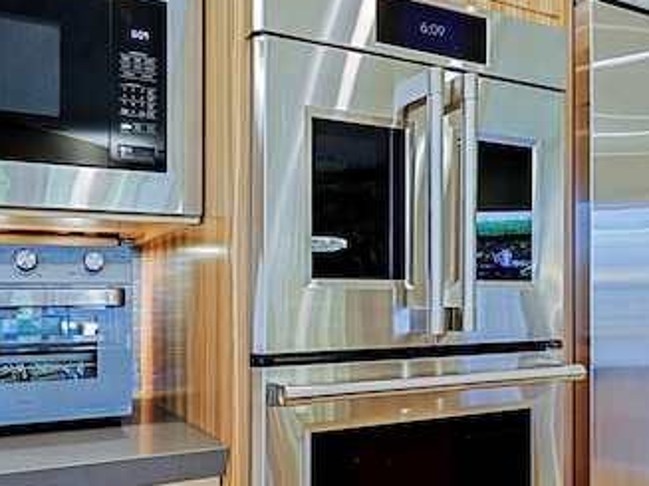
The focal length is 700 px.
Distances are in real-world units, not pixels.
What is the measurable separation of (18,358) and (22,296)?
0.39 feet

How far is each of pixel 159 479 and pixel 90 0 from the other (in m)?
0.88

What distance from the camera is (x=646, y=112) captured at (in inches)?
69.1

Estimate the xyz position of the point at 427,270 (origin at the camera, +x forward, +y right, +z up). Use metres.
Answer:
(1.38, 0.20, -0.06)

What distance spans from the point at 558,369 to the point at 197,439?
0.79 m

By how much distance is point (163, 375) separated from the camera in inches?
63.6

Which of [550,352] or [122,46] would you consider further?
[550,352]

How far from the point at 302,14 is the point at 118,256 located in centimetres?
58

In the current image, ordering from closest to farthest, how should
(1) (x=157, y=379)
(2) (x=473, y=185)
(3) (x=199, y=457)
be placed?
(3) (x=199, y=457)
(2) (x=473, y=185)
(1) (x=157, y=379)

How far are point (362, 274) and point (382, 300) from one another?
64 mm

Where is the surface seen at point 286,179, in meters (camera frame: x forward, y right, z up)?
(1.26, -0.07, 0.11)

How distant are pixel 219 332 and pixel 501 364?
2.03ft

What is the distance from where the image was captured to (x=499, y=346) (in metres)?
1.52

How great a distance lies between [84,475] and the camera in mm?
1089

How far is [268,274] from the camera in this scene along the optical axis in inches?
48.3

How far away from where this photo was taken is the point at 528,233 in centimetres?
156

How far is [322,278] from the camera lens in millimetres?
1287

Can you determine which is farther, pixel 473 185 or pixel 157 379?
pixel 157 379

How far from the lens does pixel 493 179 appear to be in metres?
1.52

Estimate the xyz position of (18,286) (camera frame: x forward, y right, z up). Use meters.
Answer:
(1.29, -0.58, -0.08)

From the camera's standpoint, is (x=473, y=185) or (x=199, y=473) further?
(x=473, y=185)

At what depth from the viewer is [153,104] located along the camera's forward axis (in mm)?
1355

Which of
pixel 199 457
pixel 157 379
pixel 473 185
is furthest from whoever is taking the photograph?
pixel 157 379
